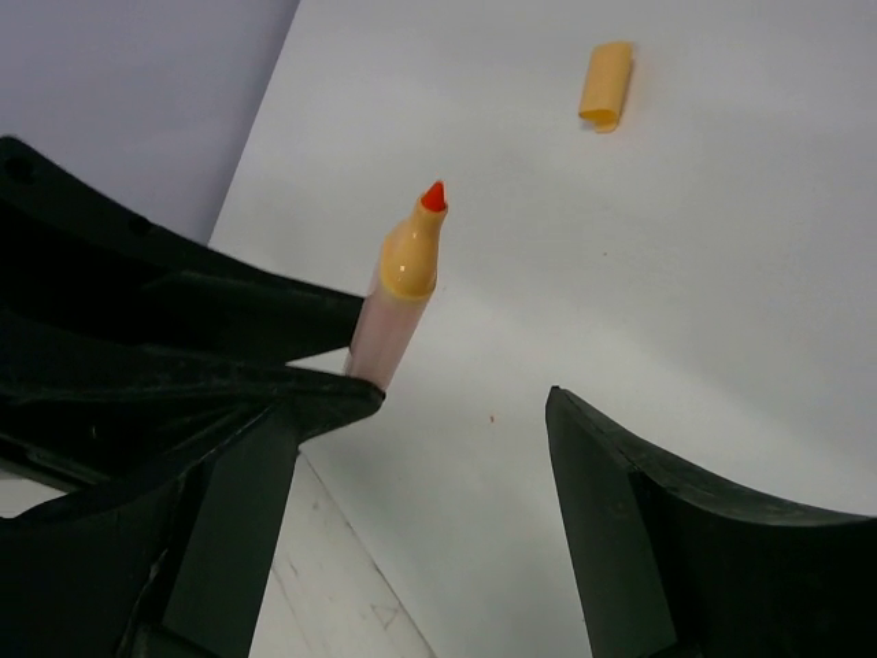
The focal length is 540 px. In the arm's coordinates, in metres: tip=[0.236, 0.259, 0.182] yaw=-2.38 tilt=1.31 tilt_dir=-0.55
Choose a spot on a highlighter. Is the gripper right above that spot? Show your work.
Highlighter: pixel (399, 295)
Where the gripper would land: (663, 449)
Gap right in the picture ≈ 0.011 m, after correcting for the viewing angle (in raw pixels, the point is left of the landing spot)
Gap up in the picture ≈ 0.023 m
Picture right, in the arm's axes = (cos(yaw), sin(yaw)) = (cos(-2.38), sin(-2.38)) = (-0.724, -0.690)
Picture up, in the arm's axes = (-sin(yaw), cos(yaw)) = (0.690, -0.724)
Move = gap right × picture right + gap up × picture up = 0.011 × (-0.724, -0.690) + 0.023 × (0.690, -0.724) = (0.008, -0.024) m
Goal = tip + move = (0.236, 0.259) + (0.008, -0.024) = (0.244, 0.235) m
Length of the move = √(0.008² + (-0.024)²) = 0.025 m
Lined up (within 0.02 m)? 0.025 ≥ 0.02, so no
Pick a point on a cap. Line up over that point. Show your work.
Cap: pixel (606, 82)
Where the gripper would land: (663, 449)
Gap right in the picture ≈ 0.010 m, after correcting for the viewing angle (in raw pixels, the point is left of the landing spot)
Gap up in the picture ≈ 0.194 m
Picture right, in the arm's axes = (cos(yaw), sin(yaw)) = (cos(-2.38), sin(-2.38)) = (-0.724, -0.690)
Picture up, in the arm's axes = (-sin(yaw), cos(yaw)) = (0.690, -0.724)
Move = gap right × picture right + gap up × picture up = 0.010 × (-0.724, -0.690) + 0.194 × (0.690, -0.724) = (0.127, -0.147) m
Goal = tip + move = (0.236, 0.259) + (0.127, -0.147) = (0.363, 0.112) m
Length of the move = √(0.127² + (-0.147)²) = 0.194 m
Lined up before the move (within 0.02 m)? 0.194 ≥ 0.02, so no
